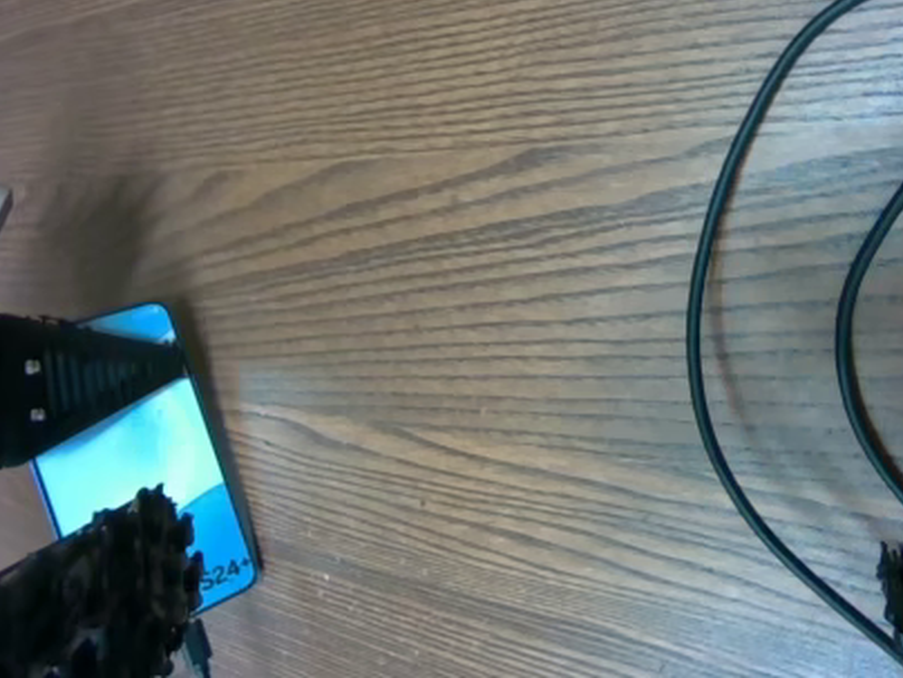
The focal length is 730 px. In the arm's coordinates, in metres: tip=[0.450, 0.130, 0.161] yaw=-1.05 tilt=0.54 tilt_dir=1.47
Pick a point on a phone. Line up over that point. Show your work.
Phone: at (150, 446)
Spot straight below the gripper: (776, 321)
Error right in the image ≈ -0.301 m
Error up in the image ≈ -0.088 m
Image right, in the arm's axes = (cos(yaw), sin(yaw)) = (cos(-1.05), sin(-1.05)) = (0.498, -0.867)
Image up, in the arm's axes = (-sin(yaw), cos(yaw)) = (0.867, 0.498)
Move = error right · image right + error up · image up = -0.301 · (0.498, -0.867) + (-0.088) · (0.867, 0.498) = (-0.226, 0.217) m
Target = tip + move = (0.450, 0.130) + (-0.226, 0.217) = (0.224, 0.347) m
Length of the move = √((-0.226)² + 0.217²) = 0.313 m
Lined up already (within 0.02 m)? 0.313 ≥ 0.02, so no
